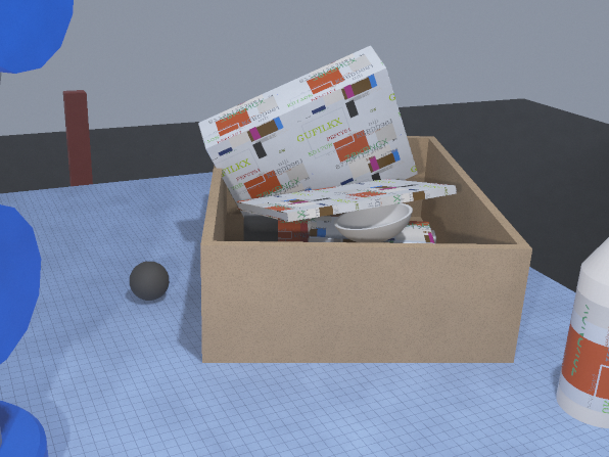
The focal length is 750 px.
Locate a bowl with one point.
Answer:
(374, 220)

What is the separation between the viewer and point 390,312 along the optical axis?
69.6 centimetres

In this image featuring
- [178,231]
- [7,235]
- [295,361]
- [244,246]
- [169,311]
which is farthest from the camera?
[178,231]

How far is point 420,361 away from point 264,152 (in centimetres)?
31.1

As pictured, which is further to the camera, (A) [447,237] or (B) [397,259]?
(A) [447,237]

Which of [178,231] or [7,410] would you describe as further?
[178,231]

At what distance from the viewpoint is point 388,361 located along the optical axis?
0.72 m

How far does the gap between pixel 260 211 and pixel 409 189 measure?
166 mm

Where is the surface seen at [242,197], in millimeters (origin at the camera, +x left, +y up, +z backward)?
(75, 37, -911)

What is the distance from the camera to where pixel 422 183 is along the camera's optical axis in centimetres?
86.6

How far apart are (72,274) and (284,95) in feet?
1.06

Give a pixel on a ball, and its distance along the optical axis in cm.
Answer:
(149,280), 79.2 cm

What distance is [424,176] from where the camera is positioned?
3.486 feet

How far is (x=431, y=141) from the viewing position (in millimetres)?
1026

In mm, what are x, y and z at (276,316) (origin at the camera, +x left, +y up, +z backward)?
(26, -81, -690)

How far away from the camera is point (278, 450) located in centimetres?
58.9

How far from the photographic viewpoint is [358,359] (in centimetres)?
71.3

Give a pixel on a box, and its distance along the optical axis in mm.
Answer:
(313,133), 877 mm

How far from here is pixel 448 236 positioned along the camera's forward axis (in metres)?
0.93

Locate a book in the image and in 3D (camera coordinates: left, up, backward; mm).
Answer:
(342, 198), at (-41, 32, -799)

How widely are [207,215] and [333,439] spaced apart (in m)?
0.25
